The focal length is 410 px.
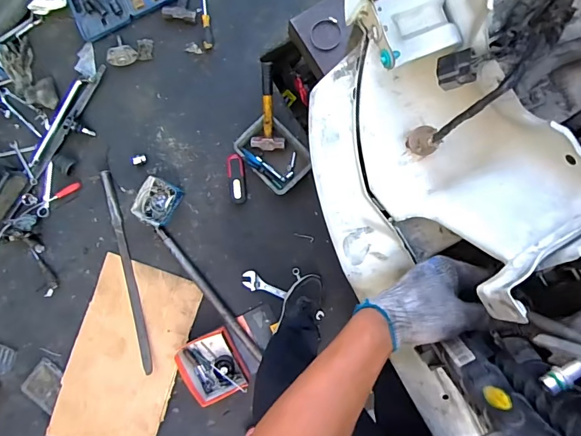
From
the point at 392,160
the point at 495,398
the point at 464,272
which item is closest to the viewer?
the point at 495,398

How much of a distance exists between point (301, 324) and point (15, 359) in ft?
3.710

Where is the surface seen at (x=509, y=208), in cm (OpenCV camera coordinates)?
(23.0, -1.0, 46.3)

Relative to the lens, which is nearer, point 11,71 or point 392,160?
point 392,160

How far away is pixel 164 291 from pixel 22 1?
1.155 m

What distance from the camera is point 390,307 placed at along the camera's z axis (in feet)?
1.528

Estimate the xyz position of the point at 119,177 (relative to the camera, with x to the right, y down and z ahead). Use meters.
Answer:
(-0.624, -0.147, 1.441)

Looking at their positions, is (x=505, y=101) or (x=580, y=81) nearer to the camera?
(x=505, y=101)

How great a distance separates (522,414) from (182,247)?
1231mm

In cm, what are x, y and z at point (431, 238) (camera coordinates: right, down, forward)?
(18.9, 2.8, 58.6)

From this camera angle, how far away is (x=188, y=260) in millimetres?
1449

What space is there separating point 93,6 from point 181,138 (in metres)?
0.586

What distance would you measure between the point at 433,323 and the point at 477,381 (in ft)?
0.212

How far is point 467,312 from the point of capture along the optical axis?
0.471 m

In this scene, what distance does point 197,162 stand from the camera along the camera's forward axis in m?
1.467

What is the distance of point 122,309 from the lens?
1.471 meters

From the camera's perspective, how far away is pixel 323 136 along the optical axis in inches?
24.80

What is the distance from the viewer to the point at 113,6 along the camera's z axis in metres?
1.450

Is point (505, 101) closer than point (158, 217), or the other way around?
point (505, 101)

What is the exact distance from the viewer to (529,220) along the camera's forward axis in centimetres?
44.6

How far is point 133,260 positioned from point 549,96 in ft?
4.367

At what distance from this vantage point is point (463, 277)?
483 millimetres

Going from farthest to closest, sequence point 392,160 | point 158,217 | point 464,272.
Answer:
1. point 158,217
2. point 392,160
3. point 464,272
